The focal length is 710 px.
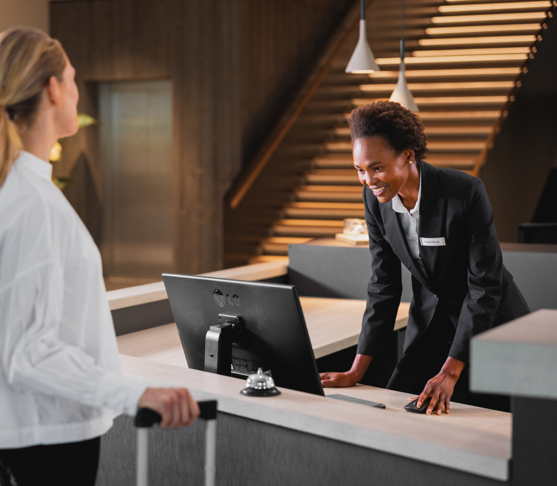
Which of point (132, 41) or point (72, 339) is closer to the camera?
point (72, 339)

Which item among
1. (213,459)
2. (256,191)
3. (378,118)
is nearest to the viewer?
(213,459)

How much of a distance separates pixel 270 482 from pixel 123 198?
7.73 metres

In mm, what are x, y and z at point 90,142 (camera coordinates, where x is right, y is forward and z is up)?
(-2353, 8914, 1257)

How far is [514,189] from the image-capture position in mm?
7441

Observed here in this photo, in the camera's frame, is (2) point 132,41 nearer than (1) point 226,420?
No

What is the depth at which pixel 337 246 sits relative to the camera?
4.05 meters

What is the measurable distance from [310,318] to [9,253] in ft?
7.95

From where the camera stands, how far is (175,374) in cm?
179

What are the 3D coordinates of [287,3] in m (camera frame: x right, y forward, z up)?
(0.11, 8.70, 2.94)

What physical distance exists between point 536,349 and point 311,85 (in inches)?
305

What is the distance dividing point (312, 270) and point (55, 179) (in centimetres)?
508

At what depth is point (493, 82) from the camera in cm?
849

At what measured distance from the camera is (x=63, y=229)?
1.19 m

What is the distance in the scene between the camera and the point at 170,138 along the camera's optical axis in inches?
339

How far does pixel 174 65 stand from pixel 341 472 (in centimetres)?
752

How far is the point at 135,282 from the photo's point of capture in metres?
8.89

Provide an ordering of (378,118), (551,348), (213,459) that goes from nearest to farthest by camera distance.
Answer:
(551,348)
(213,459)
(378,118)

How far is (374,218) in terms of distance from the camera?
2.39 m

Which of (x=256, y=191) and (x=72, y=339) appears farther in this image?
(x=256, y=191)

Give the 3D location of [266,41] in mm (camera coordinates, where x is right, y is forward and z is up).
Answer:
(-142, 8484, 2401)

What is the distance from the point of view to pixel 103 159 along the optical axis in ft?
29.5

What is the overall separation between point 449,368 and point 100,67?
7588 mm
